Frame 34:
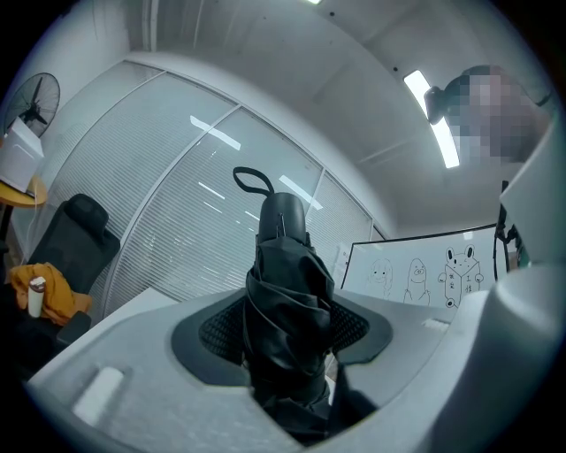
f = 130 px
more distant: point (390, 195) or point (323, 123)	point (390, 195)
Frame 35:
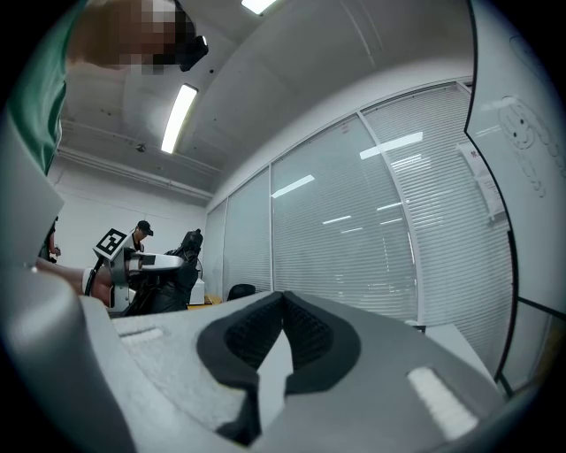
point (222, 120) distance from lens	2.02 meters
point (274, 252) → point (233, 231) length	0.89 meters
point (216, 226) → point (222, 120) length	2.05 meters
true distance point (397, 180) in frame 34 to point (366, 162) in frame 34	0.88 meters
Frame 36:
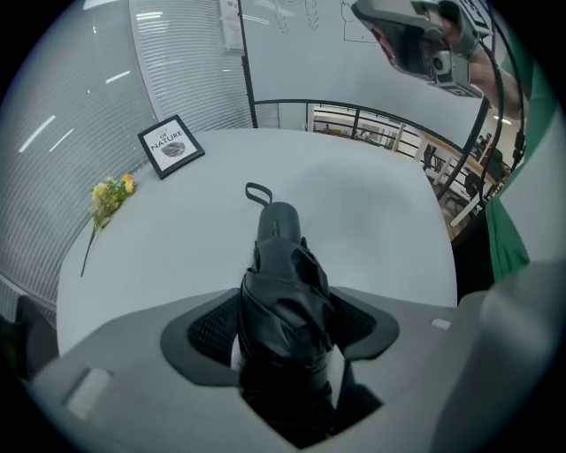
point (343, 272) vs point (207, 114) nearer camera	point (343, 272)
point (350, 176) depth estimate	0.23 meters
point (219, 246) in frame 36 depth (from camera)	0.16 meters
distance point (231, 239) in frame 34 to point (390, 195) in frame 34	3.06 meters
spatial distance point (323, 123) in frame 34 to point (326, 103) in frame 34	0.44 meters
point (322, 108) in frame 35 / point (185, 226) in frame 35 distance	3.37 meters
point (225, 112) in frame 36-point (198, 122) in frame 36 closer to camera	point (198, 122) in frame 36
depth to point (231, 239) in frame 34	0.88 meters
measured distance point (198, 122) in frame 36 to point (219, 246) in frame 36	0.86 meters
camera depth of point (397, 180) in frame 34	2.07 meters
